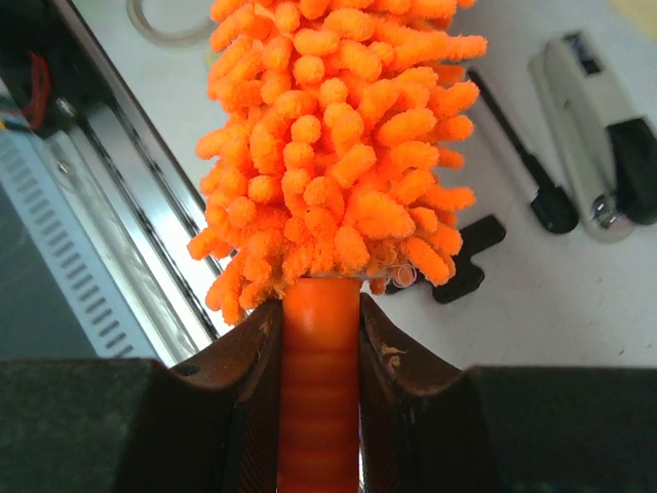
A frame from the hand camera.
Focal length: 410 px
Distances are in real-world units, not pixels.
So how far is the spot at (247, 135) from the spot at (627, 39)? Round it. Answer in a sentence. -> The spot at (247, 135) and the spot at (627, 39) are 35 centimeters apart.
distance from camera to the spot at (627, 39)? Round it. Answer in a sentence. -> The spot at (627, 39) is at a depth of 32 centimeters.
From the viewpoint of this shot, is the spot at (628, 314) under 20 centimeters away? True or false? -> false
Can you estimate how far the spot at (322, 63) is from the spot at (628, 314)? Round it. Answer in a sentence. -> In the real scene, the spot at (628, 314) and the spot at (322, 63) are separated by 29 centimeters, point to point.
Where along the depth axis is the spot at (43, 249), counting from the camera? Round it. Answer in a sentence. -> Relative to the camera, the spot at (43, 249) sits at a depth of 33 centimeters.
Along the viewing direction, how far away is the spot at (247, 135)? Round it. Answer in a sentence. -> The spot at (247, 135) is at a depth of 12 centimeters.
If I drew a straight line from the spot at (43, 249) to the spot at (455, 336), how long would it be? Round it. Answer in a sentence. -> The segment joining the spot at (43, 249) and the spot at (455, 336) has a length of 33 centimeters.
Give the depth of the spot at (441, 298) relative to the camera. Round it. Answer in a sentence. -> Seen from the camera, the spot at (441, 298) lies at a depth of 29 centimeters.
